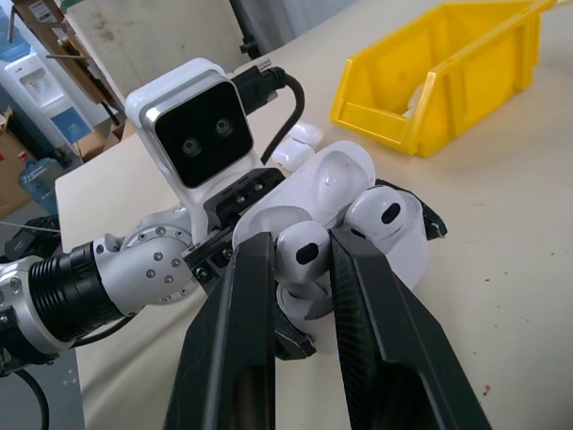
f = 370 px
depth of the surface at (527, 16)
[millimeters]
The depth is 307mm.
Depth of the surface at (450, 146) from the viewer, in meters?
The depth is 0.328m.
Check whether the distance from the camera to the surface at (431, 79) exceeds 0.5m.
No.
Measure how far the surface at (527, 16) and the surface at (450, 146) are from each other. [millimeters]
Straight line: 118mm.
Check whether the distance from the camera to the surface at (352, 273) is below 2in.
No.
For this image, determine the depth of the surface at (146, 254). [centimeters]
Looks like 22.6cm.
